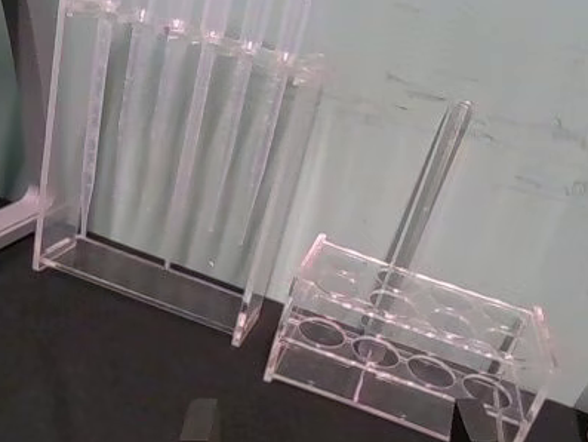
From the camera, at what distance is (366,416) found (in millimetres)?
345

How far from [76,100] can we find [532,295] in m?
0.331

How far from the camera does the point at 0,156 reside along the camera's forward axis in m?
0.474

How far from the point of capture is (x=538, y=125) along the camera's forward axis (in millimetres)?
357

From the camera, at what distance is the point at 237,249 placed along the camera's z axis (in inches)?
17.40

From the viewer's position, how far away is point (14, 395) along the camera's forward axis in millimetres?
296

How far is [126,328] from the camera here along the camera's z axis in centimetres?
36.5

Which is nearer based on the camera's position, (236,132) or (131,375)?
(131,375)

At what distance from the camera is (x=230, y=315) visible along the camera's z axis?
403 mm

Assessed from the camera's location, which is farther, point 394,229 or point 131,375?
point 394,229

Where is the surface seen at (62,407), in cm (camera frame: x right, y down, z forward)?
(-11.8, 9.5, 29.7)

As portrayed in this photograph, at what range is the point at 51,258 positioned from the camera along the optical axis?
406mm

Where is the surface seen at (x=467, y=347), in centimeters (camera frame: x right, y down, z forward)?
(11.9, 8.7, 39.6)

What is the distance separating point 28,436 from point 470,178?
292mm

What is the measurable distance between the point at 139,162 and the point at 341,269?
0.554 ft

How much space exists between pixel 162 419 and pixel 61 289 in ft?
0.425

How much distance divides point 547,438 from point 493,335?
0.238 feet

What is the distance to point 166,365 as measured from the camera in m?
0.344

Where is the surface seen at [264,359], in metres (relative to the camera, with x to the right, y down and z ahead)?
(-0.019, 0.088, 0.371)

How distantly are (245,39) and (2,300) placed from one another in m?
0.217
